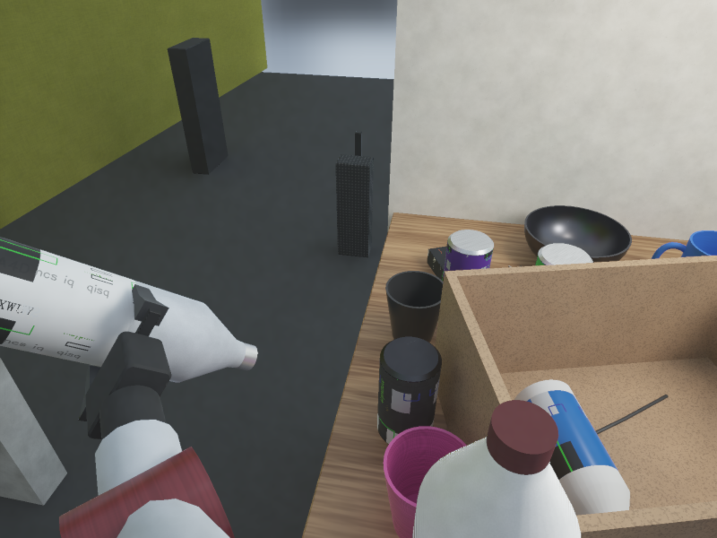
Q: What's the distance to the bottle at x=99, y=311 from the camera position? In centimeters, please. Digits only.
A: 43.9
Q: What's the distance to the cup at x=414, y=295 from the camera position? In centimeters, please. Digits only.
A: 73.3
Q: What's the distance to the bowl at x=577, y=231 from the camera position? In centimeters, please. Digits only.
A: 92.5
Q: What's the distance to pixel x=626, y=30 from the camera position? In centimeters, please. Digits only.
A: 77.3
Q: What's the distance to pixel x=660, y=316 from the camera position? In centimeters, please. Digits only.
A: 63.5
Q: What's the distance to the can at x=407, y=386 from the camera position? In centimeters, please. Digits only.
A: 50.8
Q: Find the real distance, not the image one, between the bottle at x=99, y=311 and the can at x=407, y=386. In centimeters, please. Digits only.
A: 29.9
